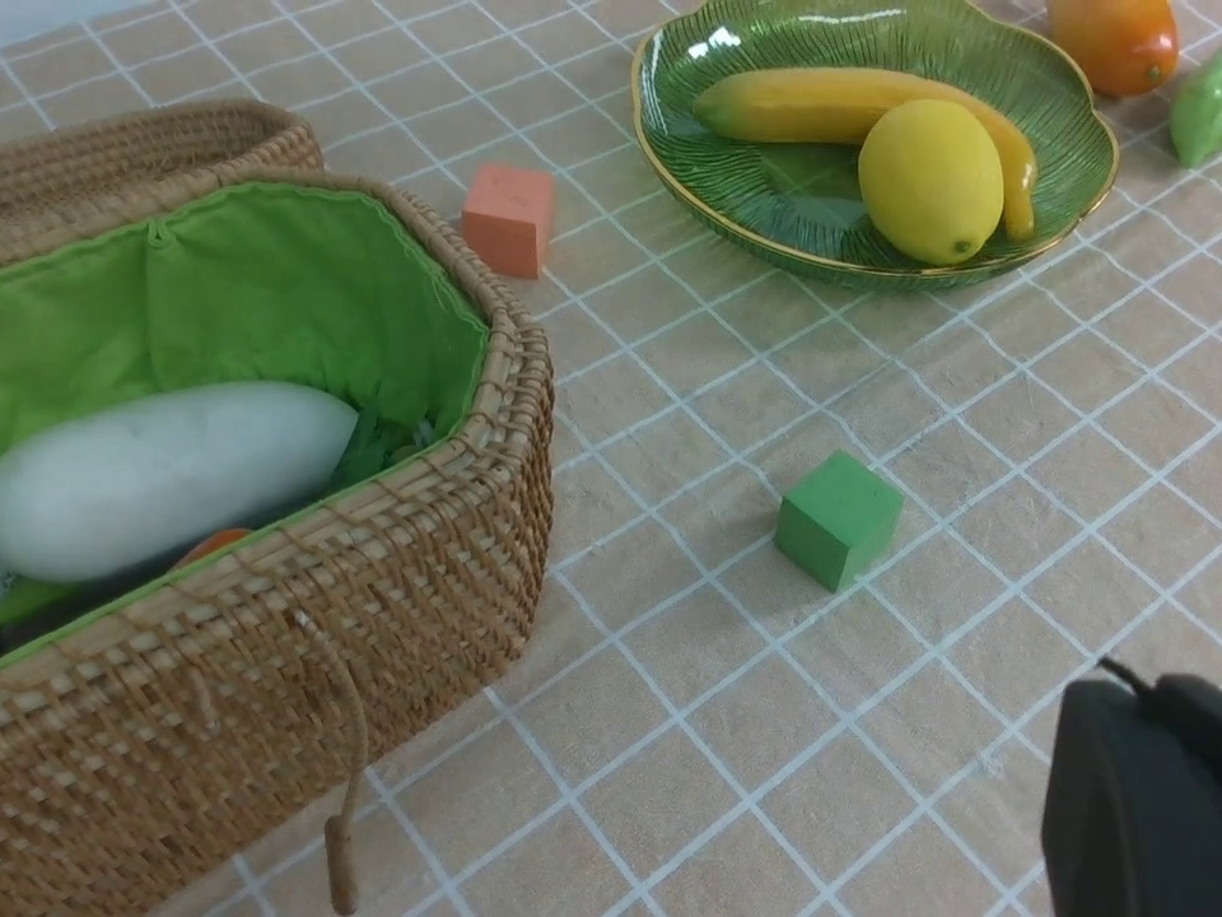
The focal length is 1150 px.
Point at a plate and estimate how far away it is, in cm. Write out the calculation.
Pixel: (773, 192)
Opposite edges: (639, 145), (1116, 145)
Apparent span = 1116 − 639 = 477 px
Real span ≈ 24.9 cm
Depth = focal length × real span / apparent span = 1150 × 24.9 / 477 = 60.0 cm
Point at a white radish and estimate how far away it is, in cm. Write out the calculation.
Pixel: (145, 475)
Opposite edges: (140, 398), (191, 541)
Apparent span = √((191 − 140)² + (541 − 398)²) = 152 px
Real span ≈ 5.4 cm
Depth = focal length × real span / apparent span = 1150 × 5.4 / 152 = 40.9 cm
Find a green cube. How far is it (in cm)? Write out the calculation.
Pixel: (840, 504)
Opposite edges: (800, 567), (874, 474)
Apparent span = √((874 − 800)² + (567 − 474)²) = 119 px
Real span ≈ 4.9 cm
Depth = focal length × real span / apparent span = 1150 × 4.9 / 119 = 47.4 cm
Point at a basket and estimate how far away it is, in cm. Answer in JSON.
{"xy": [71, 785], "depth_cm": 29.9}
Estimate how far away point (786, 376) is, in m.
0.556
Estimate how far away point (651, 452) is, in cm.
51.7
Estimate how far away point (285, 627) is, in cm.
31.1
